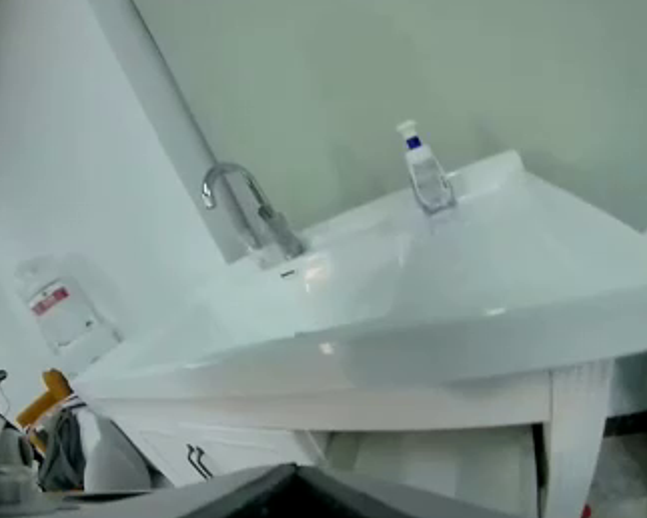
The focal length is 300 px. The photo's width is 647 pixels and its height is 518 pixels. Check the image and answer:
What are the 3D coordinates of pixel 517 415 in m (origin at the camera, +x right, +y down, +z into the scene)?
(0.162, 0.120, 0.202)

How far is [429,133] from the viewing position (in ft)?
2.242

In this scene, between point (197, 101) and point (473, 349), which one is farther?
point (197, 101)

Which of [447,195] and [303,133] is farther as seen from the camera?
[303,133]

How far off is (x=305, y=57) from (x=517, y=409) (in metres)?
0.829

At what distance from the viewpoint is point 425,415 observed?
0.775ft

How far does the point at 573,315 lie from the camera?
0.429ft

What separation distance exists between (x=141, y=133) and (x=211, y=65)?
276 mm

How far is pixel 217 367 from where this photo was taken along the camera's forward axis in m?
0.259

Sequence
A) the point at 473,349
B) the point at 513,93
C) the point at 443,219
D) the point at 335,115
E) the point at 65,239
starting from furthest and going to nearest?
the point at 65,239
the point at 335,115
the point at 513,93
the point at 443,219
the point at 473,349

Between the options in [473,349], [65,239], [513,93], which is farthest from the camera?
[65,239]

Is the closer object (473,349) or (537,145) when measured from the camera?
(473,349)

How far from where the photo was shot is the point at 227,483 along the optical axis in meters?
0.076

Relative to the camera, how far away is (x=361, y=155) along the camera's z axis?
0.760 meters

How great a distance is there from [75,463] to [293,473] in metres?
1.685

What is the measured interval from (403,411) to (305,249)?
1.596 feet

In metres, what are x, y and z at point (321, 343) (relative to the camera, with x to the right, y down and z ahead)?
(-0.001, 0.058, 0.202)

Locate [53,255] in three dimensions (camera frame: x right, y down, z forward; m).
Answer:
(-1.403, -0.088, 1.274)

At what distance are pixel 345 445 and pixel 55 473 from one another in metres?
1.606

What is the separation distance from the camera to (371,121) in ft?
2.363

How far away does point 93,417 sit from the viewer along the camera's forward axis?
41.65 inches

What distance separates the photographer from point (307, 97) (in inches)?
29.58

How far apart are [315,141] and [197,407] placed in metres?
0.681
